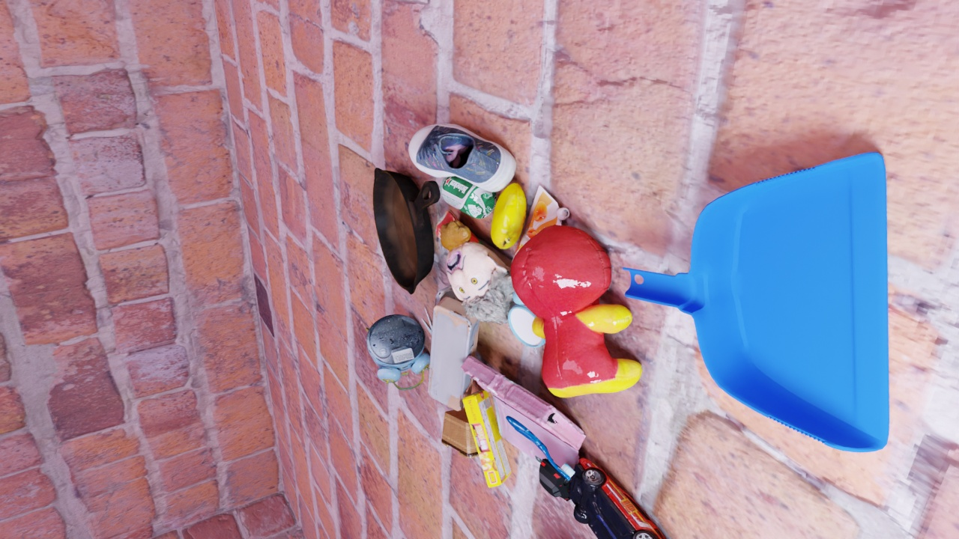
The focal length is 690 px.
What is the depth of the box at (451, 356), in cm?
116.6
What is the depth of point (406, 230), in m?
1.216
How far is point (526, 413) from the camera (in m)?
1.021
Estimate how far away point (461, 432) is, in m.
1.213
